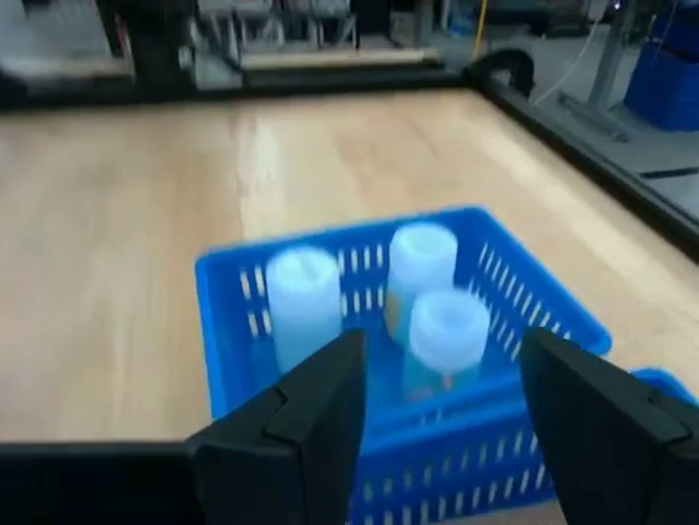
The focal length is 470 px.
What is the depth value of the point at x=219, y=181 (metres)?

0.397

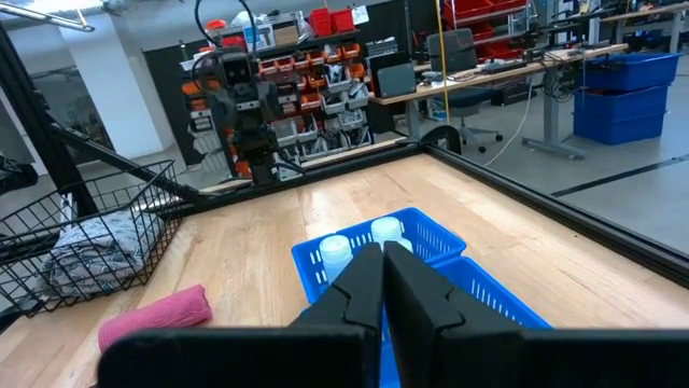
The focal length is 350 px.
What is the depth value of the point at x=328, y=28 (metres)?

2.127

